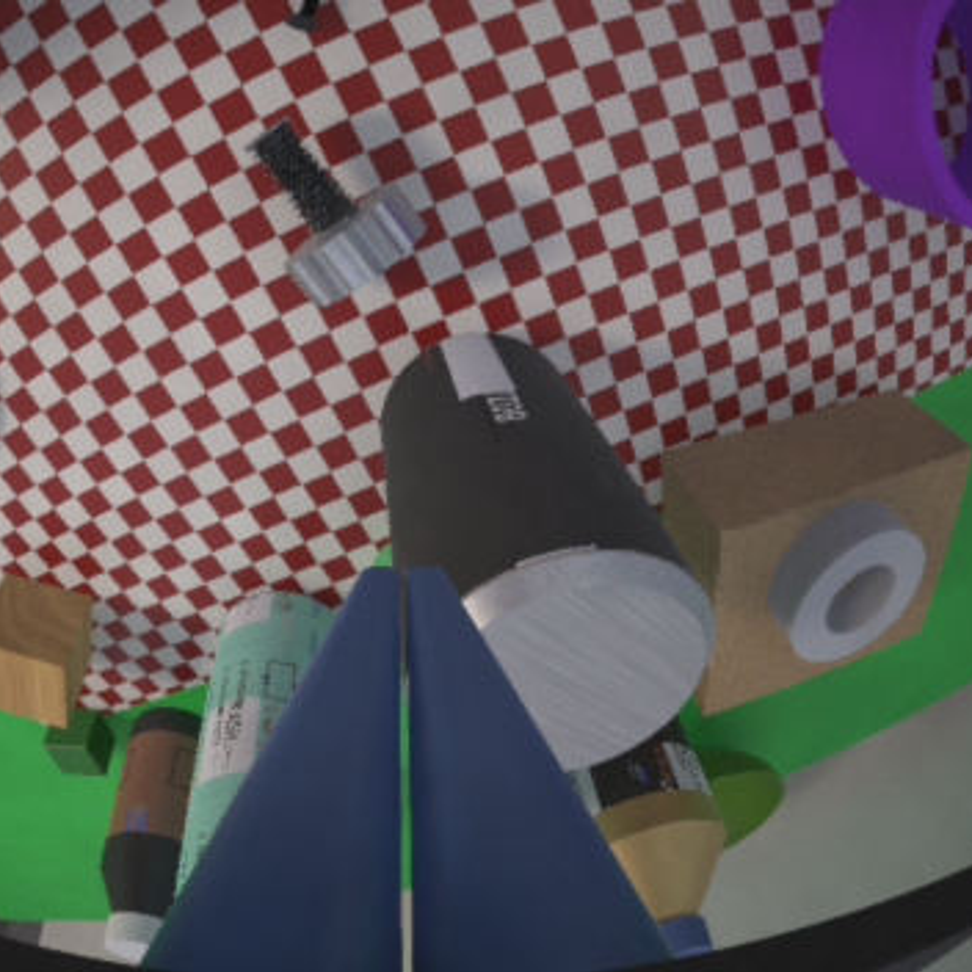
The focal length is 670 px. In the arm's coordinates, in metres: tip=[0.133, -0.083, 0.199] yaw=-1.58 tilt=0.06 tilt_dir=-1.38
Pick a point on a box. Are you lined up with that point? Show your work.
Box: pixel (782, 495)
Spot straight below the gripper: (372, 309)
Gap right in the picture ≈ 0.134 m
Gap up in the picture ≈ -0.049 m
Picture right, in the arm's axes = (cos(yaw), sin(yaw)) = (cos(-1.58), sin(-1.58)) = (-0.009, -1.000)
Picture up, in the arm's axes = (-sin(yaw), cos(yaw)) = (1.000, -0.009)
Move = gap right × picture right + gap up × picture up = 0.134 × (-0.009, -1.000) + (-0.049) × (1.000, -0.009) = (-0.050, -0.134) m
New position = tip + move = (0.133, -0.083) + (-0.050, -0.134) = (0.083, -0.217) m
Distance to move = √((-0.050)² + (-0.134)²) = 0.143 m
Lined up (within 0.02 m)? 0.143 ≥ 0.02, so no
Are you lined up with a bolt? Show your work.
Bolt: pixel (329, 214)
Spot straight below the gripper: (372, 309)
Gap right in the picture ≈ -0.010 m
Gap up in the picture ≈ 0.035 m
Picture right, in the arm's axes = (cos(yaw), sin(yaw)) = (cos(-1.58), sin(-1.58)) = (-0.009, -1.000)
Picture up, in the arm's axes = (-sin(yaw), cos(yaw)) = (1.000, -0.009)
Move = gap right × picture right + gap up × picture up = -0.010 × (-0.009, -1.000) + 0.035 × (1.000, -0.009) = (0.035, 0.010) m
New position = tip + move = (0.133, -0.083) + (0.035, 0.010) = (0.168, -0.073) m
Distance to move = √(0.035² + 0.010²) = 0.036 m
Lined up (within 0.02 m)? 0.036 ≥ 0.02, so no
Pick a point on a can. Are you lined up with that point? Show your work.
Can: pixel (542, 542)
Spot straight below the gripper: (372, 309)
Gap right in the picture ≈ 0.026 m
Gap up in the picture ≈ -0.009 m
Picture right, in the arm's axes = (cos(yaw), sin(yaw)) = (cos(-1.58), sin(-1.58)) = (-0.009, -1.000)
Picture up, in the arm's axes = (-sin(yaw), cos(yaw)) = (1.000, -0.009)
Move = gap right × picture right + gap up × picture up = 0.026 × (-0.009, -1.000) + (-0.009) × (1.000, -0.009) = (-0.009, -0.026) m
New position = tip + move = (0.133, -0.083) + (-0.009, -0.026) = (0.124, -0.109) m
Distance to move = √((-0.009)² + (-0.026)²) = 0.028 m
Lined up (within 0.02 m)? 0.028 ≥ 0.02, so no
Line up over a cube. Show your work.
Cube: pixel (31, 650)
Spot straight below the gripper: (372, 309)
Gap right in the picture ≈ -0.137 m
Gap up in the picture ≈ -0.109 m
Picture right, in the arm's axes = (cos(yaw), sin(yaw)) = (cos(-1.58), sin(-1.58)) = (-0.009, -1.000)
Picture up, in the arm's axes = (-sin(yaw), cos(yaw)) = (1.000, -0.009)
Move = gap right × picture right + gap up × picture up = -0.137 × (-0.009, -1.000) + (-0.109) × (1.000, -0.009) = (-0.108, 0.138) m
New position = tip + move = (0.133, -0.083) + (-0.108, 0.138) = (0.025, 0.055) m
Distance to move = √((-0.108)² + 0.138²) = 0.175 m
Lined up before the move (within 0.02 m)? 0.175 ≥ 0.02, so no
